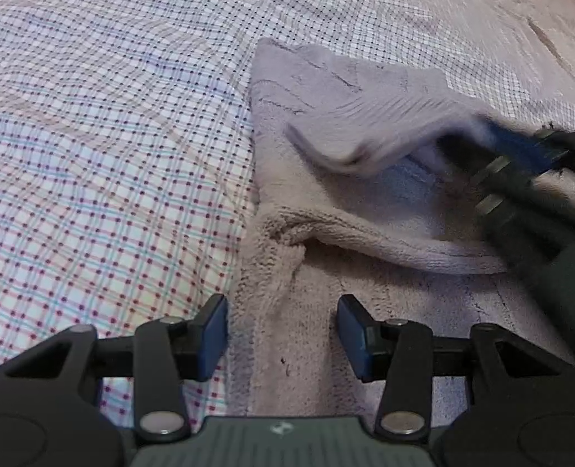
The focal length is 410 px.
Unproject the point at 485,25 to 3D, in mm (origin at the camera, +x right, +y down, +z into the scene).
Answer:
(351, -360, 590)

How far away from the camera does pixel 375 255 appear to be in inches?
7.10

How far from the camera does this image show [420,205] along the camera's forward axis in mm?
225

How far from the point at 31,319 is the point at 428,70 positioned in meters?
0.376

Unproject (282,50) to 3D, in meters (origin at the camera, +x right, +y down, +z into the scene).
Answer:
(-0.004, -0.139, 0.290)

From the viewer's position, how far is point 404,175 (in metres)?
0.236

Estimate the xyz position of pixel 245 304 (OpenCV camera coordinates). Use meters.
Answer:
(-0.016, 0.028, 0.158)

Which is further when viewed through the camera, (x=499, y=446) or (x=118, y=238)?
(x=118, y=238)

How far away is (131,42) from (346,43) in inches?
7.89

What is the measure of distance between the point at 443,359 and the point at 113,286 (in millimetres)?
124

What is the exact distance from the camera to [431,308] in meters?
0.180

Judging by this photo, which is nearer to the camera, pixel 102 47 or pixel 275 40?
pixel 102 47

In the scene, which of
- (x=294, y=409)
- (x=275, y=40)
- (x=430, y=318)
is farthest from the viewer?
(x=275, y=40)

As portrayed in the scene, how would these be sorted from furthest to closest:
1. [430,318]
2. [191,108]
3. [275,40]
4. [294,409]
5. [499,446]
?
[275,40] → [191,108] → [430,318] → [294,409] → [499,446]

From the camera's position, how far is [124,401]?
4.97 inches

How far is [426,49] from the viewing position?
0.400 meters

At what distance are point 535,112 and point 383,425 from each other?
1.561ft

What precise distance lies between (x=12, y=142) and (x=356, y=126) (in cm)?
20.3

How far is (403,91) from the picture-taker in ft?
1.016

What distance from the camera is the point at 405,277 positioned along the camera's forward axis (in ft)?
0.613

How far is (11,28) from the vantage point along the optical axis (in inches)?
8.90

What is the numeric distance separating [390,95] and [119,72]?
0.199 meters

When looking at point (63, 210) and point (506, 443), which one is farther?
point (63, 210)
